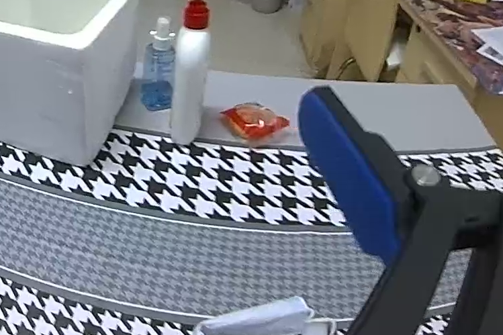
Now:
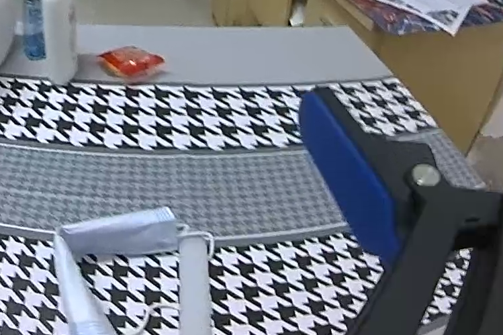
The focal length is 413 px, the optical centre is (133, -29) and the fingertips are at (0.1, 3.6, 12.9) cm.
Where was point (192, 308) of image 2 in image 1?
out of view
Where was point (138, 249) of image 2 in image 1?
[266, 334]
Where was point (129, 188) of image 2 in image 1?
[255, 267]
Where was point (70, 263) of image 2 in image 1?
out of view
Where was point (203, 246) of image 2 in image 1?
[325, 331]
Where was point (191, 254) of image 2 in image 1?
out of view
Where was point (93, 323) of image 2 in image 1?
out of view
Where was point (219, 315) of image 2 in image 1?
out of view
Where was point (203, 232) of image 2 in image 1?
[326, 317]
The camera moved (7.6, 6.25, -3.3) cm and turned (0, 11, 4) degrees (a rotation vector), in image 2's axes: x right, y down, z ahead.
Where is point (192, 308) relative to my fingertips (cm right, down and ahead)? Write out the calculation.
Match in image 1: out of view, so can't triangulate
Depth ≈ 20.8 cm
Right of the camera ≈ 4.0 cm
Down from the camera ≈ 22.9 cm
From the fingertips = (right, down, depth) - fingertips = (4.0, 22.9, 20.8) - (0.1, 3.6, 12.9) = (3.9, 19.3, 7.9) cm
Would the fingertips close on that exact spot? no
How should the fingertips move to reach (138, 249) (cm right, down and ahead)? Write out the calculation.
Match in image 1: (266, 334)
Lens distortion: too large to triangulate
Depth ≈ 26.2 cm
Right of the camera ≈ 0.4 cm
Down from the camera ≈ 21.1 cm
From the fingertips = (right, down, depth) - fingertips = (0.4, 21.1, 26.2) - (0.1, 3.6, 12.9) = (0.3, 17.5, 13.3) cm
Would the fingertips close on that exact spot? no
